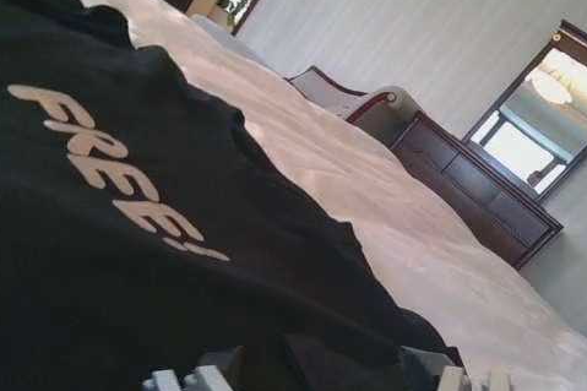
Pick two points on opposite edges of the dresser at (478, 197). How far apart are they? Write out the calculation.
Actual size ≈ 109.2 cm
Endpoints: (400, 134), (540, 248)
Size in the image = √((540 - 400)² + (248 - 134)²) = 181 px
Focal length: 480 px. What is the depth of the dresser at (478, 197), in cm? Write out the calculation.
Distance = focal length × actual size / size in the image = 480 × 109.2 / 181 = 289.6 cm
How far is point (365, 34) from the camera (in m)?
3.675
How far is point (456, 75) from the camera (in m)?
3.350
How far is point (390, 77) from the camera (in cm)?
358.3
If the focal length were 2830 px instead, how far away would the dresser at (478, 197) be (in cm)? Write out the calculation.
Distance = focal length × actual size / size in the image = 2830 × 109.2 / 181 = 1707.4 cm
